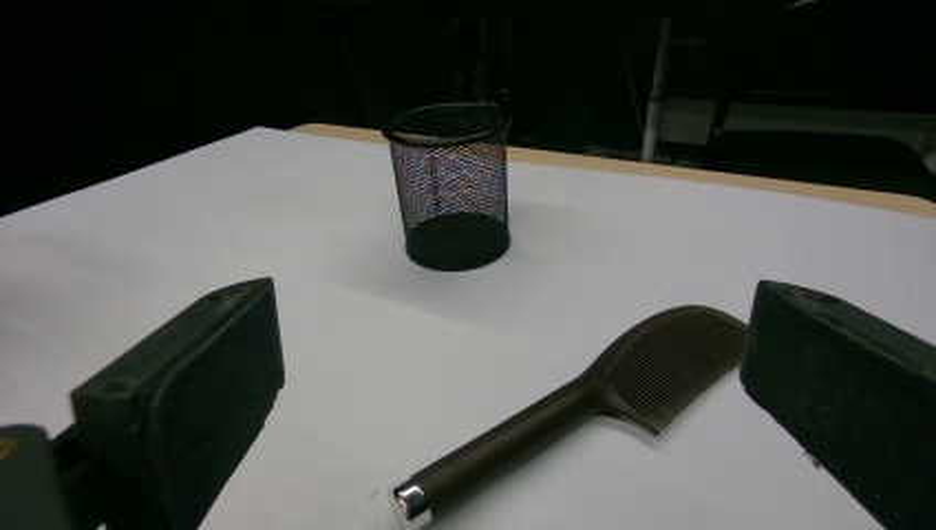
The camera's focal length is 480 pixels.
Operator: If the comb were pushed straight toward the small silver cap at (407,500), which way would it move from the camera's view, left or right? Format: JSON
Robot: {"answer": "left"}
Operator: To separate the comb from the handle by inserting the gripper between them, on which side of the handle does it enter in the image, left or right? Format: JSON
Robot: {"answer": "right"}
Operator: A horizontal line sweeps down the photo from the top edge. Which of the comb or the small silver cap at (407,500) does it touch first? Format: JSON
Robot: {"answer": "the comb"}
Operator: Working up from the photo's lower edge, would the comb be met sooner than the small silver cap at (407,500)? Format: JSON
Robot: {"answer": "no"}
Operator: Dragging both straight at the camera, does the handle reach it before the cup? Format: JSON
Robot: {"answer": "yes"}
